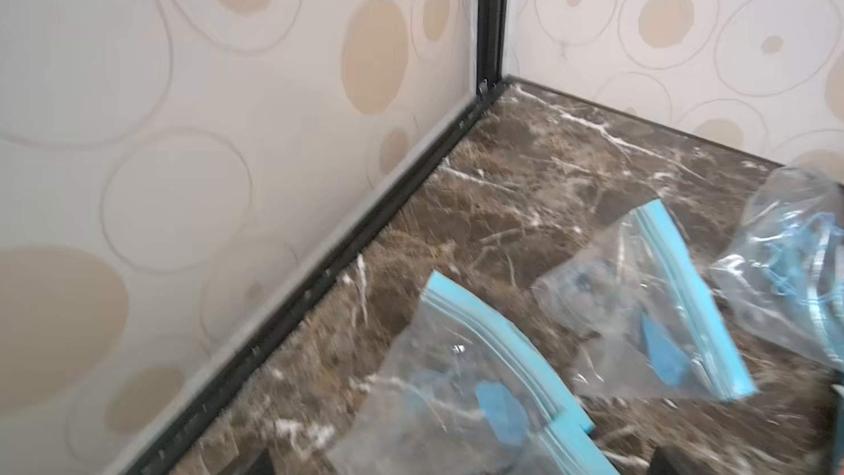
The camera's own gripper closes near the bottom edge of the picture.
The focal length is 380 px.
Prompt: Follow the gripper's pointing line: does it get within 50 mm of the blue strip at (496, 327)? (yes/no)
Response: No

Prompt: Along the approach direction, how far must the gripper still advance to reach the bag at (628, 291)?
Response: 20.9 cm

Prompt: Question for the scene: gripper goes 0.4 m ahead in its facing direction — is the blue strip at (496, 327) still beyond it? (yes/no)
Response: No

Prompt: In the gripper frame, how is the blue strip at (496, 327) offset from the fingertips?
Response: 2.6 cm to the right, 7.2 cm down, 15.2 cm forward

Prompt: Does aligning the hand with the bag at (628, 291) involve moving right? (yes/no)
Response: Yes

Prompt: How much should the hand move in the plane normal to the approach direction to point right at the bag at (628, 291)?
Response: 14.3 cm to the right, 8.1 cm down

